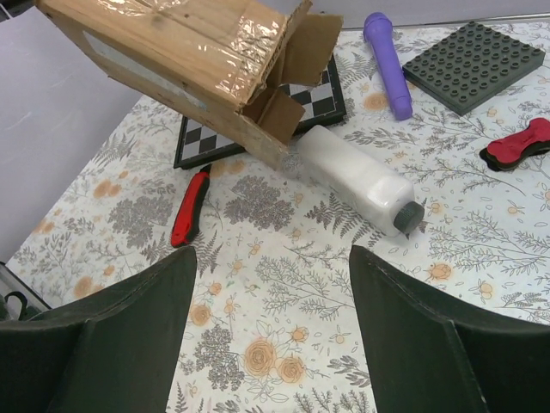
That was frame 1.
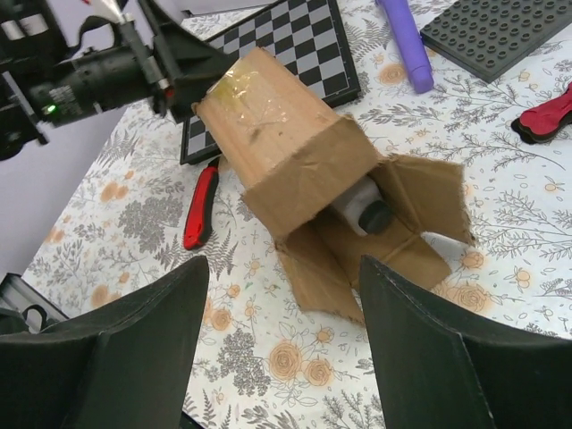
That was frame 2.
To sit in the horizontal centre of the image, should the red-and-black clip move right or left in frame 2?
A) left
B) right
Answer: A)
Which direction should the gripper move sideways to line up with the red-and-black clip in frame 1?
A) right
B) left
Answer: A)
